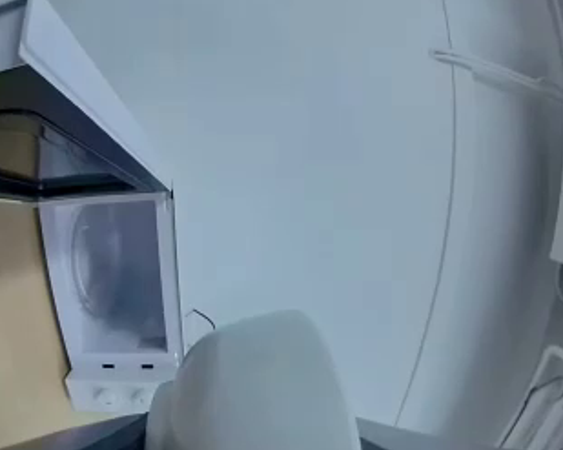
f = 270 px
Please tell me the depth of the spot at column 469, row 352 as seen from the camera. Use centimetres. 142.0 cm.
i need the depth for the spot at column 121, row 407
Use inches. 14.6 in.
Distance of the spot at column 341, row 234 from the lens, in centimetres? 107.1 cm.
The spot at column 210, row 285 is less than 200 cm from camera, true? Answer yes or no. Yes.
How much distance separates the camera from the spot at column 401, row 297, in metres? 1.201 m.
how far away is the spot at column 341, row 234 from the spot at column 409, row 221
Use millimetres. 310 mm.
